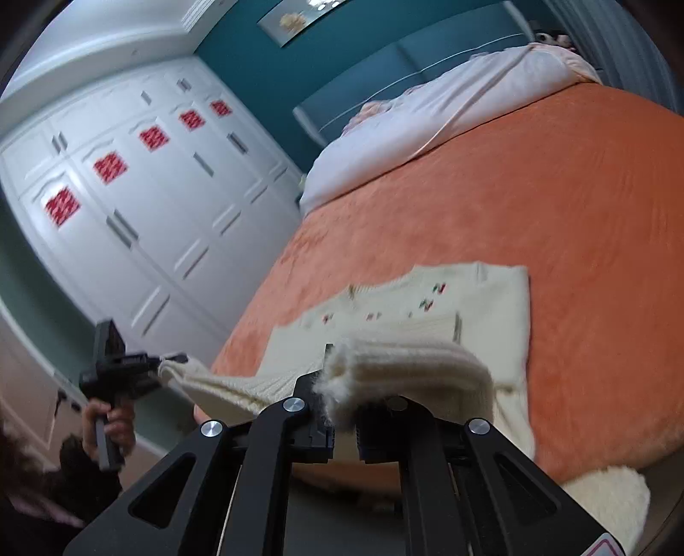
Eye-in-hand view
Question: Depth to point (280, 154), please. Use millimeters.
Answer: I'd say 2095 mm.

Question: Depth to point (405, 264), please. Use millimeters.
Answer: I'd say 519 mm.

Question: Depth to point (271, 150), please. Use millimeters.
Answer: I'd say 2018 mm.

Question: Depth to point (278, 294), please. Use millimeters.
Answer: I'd say 807 mm.

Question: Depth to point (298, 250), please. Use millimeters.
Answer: I'd say 984 mm.

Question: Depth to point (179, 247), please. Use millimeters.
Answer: I'd say 1262 mm.

